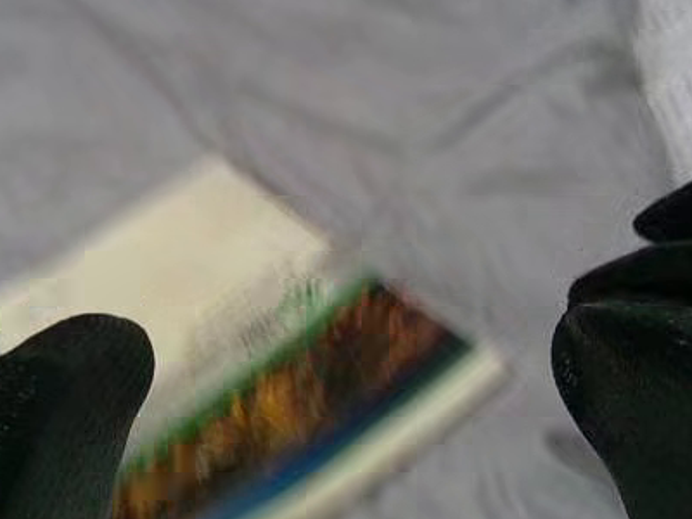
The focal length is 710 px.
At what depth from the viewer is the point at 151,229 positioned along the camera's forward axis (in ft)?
1.50

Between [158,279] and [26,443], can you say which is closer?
[26,443]

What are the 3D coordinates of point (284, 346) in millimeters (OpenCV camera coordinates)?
(-33, 46, 366)

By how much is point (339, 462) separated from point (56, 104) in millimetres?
402

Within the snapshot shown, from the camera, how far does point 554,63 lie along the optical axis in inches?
16.73

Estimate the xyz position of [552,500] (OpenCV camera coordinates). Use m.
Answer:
(0.081, 0.096, 0.279)

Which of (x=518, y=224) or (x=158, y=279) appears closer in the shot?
(x=518, y=224)

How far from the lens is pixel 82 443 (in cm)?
7.8

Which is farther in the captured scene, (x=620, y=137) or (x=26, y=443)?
(x=620, y=137)

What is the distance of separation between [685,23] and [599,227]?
26.7 cm

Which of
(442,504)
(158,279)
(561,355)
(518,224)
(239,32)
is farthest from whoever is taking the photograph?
(239,32)

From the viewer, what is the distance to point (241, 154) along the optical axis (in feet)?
1.60

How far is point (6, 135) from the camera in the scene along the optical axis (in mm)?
540

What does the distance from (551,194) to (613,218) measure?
33mm

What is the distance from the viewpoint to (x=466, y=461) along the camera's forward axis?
0.30 meters

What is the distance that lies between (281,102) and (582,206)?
0.801 ft

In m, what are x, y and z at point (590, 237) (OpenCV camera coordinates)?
(0.117, -0.010, 0.344)

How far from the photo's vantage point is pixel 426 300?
362mm

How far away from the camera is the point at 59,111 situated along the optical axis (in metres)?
0.55

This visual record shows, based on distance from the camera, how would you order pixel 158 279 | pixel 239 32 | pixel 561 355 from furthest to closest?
pixel 239 32, pixel 158 279, pixel 561 355

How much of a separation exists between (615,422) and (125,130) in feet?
1.62

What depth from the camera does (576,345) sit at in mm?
101

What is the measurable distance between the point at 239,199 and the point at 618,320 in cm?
38.6
